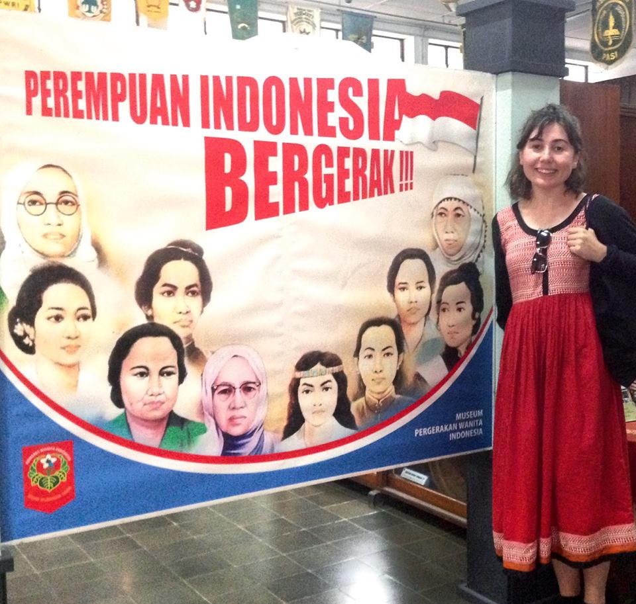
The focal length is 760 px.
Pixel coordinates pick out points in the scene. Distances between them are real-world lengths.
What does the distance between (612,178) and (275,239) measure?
1449 mm

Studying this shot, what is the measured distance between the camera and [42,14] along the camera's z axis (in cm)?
174

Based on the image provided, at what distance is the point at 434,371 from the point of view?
95.7 inches

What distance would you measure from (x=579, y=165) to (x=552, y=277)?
0.35m

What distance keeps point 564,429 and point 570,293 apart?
0.39 m

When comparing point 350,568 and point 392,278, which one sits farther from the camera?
point 350,568

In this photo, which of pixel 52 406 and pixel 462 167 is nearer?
pixel 52 406

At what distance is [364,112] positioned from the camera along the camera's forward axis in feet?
7.32

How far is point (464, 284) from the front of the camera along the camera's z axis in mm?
2477

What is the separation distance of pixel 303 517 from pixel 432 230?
1.83 metres

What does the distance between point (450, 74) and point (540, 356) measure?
36.6 inches

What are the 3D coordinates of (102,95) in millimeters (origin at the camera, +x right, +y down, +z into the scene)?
(-522, -500, 1828)

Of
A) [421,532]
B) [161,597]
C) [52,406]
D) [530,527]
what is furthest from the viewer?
[421,532]

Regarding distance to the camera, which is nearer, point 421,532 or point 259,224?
point 259,224

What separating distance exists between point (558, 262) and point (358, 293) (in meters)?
0.58

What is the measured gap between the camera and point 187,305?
6.48 feet

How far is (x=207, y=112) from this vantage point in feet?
6.47

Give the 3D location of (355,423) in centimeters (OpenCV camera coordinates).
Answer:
(11, 37, 228)

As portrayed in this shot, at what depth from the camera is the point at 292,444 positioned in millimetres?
2164

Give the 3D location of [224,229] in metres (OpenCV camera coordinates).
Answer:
(-0.25, -0.20, 2.02)

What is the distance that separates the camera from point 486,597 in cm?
269

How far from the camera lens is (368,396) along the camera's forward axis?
90.4 inches

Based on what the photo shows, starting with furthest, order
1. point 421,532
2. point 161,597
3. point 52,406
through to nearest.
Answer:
point 421,532
point 161,597
point 52,406
